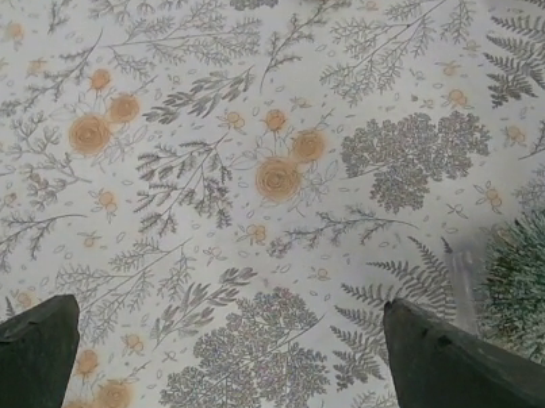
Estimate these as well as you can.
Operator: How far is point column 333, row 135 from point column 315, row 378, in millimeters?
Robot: about 215 millimeters
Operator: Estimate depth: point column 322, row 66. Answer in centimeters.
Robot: about 50.4 centimeters
